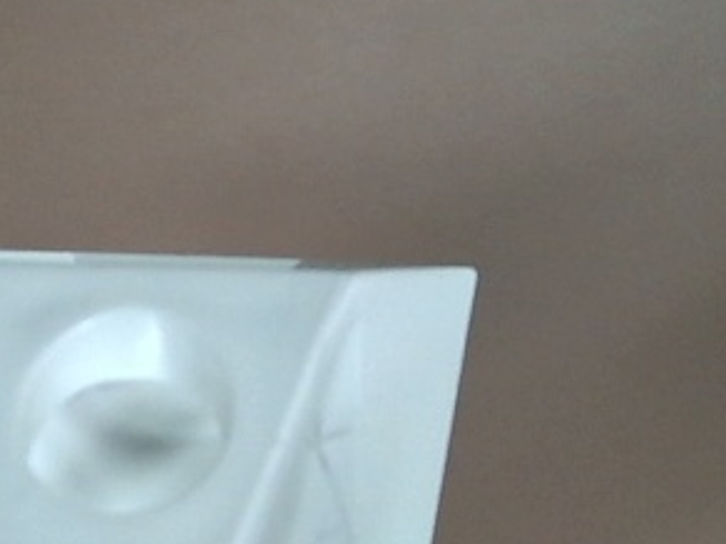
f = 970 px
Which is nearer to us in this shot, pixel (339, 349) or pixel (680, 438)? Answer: pixel (339, 349)
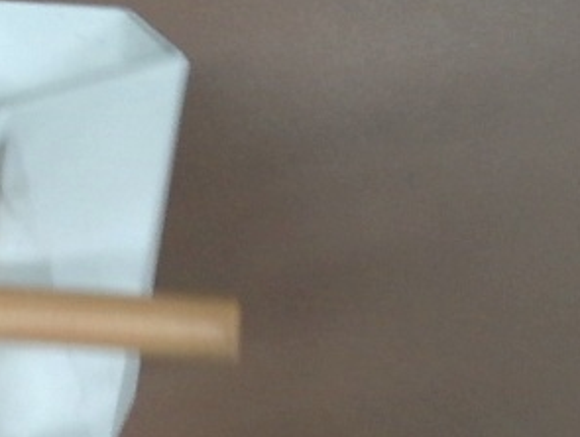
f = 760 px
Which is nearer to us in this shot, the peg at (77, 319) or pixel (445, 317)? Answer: peg at (77, 319)
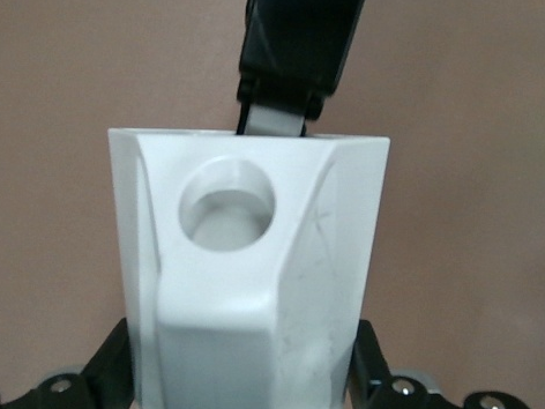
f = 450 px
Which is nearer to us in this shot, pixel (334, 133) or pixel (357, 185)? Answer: pixel (357, 185)
